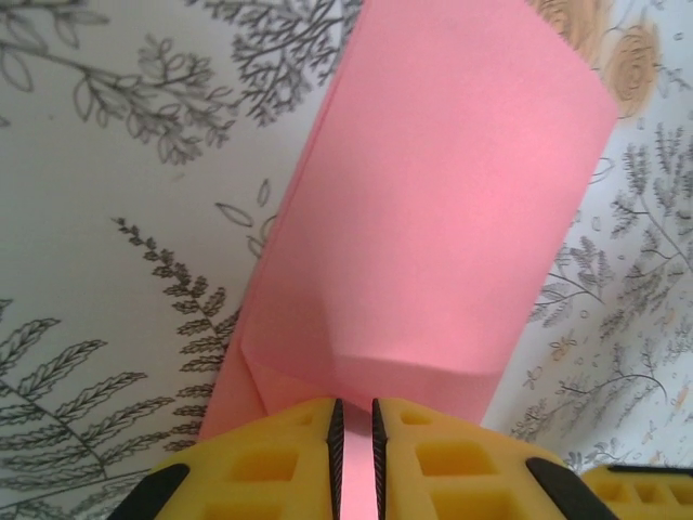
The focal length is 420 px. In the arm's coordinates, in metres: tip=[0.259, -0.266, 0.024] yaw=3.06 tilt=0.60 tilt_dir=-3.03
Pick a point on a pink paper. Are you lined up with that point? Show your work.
Pink paper: pixel (462, 127)
Where the gripper would land if lowered straight down: (330, 387)
Error right in the picture ≈ 0.038 m
Error up in the picture ≈ 0.059 m
Picture right, in the arm's axes = (cos(yaw), sin(yaw)) = (cos(3.06), sin(3.06)) = (-0.997, 0.082)
Picture up, in the arm's axes = (-sin(yaw), cos(yaw)) = (-0.082, -0.997)
Move = error right · picture right + error up · picture up = 0.038 · (-0.997, 0.082) + 0.059 · (-0.082, -0.997) = (-0.043, -0.056) m
Target = tip + move = (0.259, -0.266) + (-0.043, -0.056) = (0.216, -0.322) m
Length of the move = √((-0.043)² + (-0.056)²) = 0.071 m
Lined up (within 0.02 m)? 0.071 ≥ 0.02, so no
